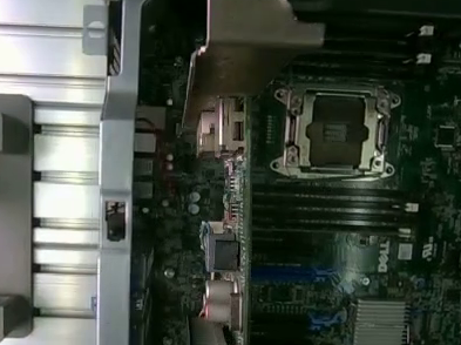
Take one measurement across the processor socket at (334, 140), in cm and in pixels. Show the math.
Physical size ≈ 7.3 cm
Edges: (334, 177), (336, 85)
Size in pixels = √((336 − 334)² + (177 − 85)²) = 92 px
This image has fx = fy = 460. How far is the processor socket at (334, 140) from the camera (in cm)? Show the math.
Distance from the camera = focal length × physical size ÷ size in pixels = 460 × 7.3 ÷ 92 = 36.5 cm
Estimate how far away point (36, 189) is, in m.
0.395
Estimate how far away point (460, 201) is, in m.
0.382
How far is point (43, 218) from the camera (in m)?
0.399
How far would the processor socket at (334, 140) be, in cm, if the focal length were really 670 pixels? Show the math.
Distance from the camera = focal length × physical size ÷ size in pixels = 670 × 7.3 ÷ 92 = 53.2 cm
